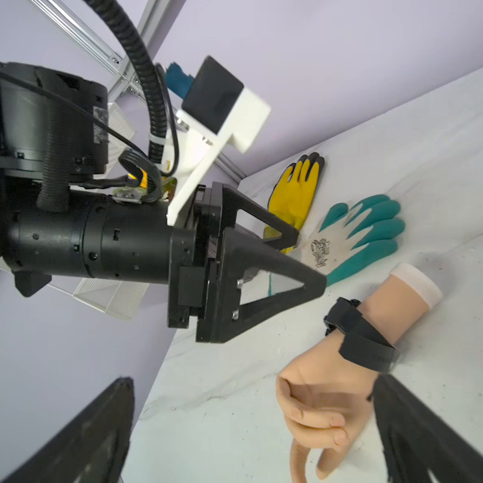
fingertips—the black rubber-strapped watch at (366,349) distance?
184 mm.
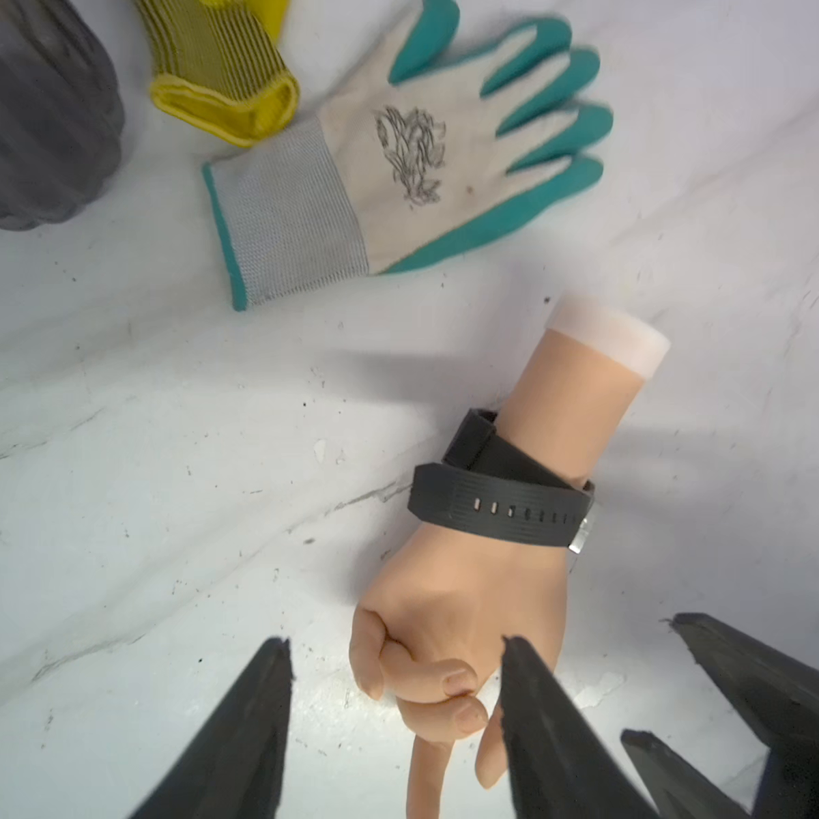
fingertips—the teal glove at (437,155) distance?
222 mm.
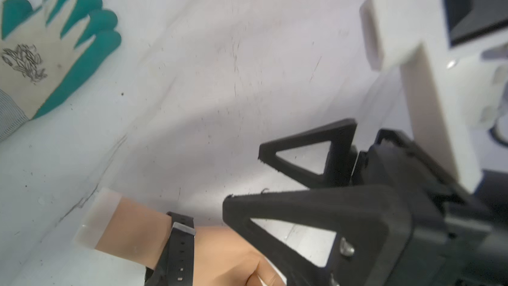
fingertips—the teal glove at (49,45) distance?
315 mm.
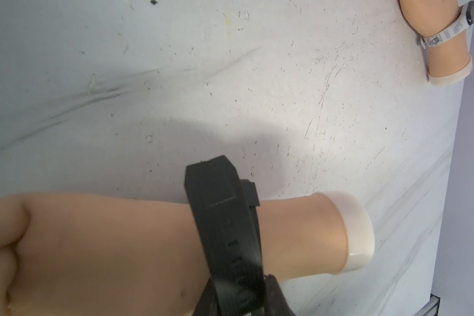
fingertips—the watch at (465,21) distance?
401 mm.
